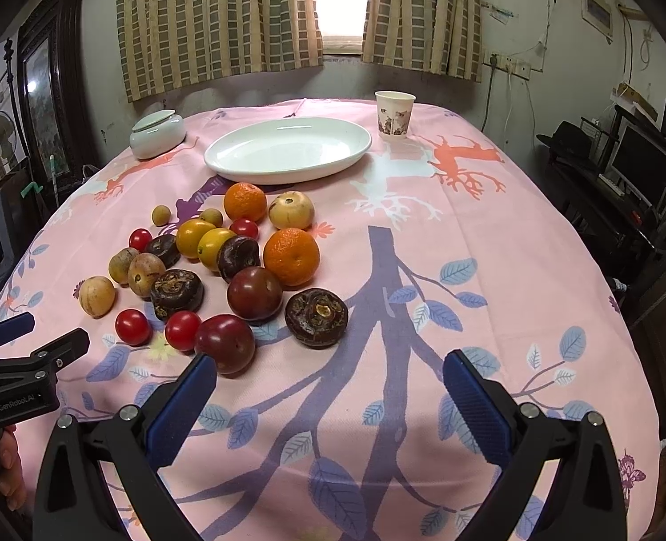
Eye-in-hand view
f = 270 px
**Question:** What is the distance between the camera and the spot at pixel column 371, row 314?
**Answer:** roughly 20.5 centimetres

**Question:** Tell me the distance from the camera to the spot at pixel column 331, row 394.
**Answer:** roughly 16.1 centimetres

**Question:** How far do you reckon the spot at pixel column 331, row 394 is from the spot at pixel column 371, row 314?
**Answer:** roughly 6.9 centimetres

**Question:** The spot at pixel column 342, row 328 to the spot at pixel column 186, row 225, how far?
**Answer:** roughly 17.8 centimetres

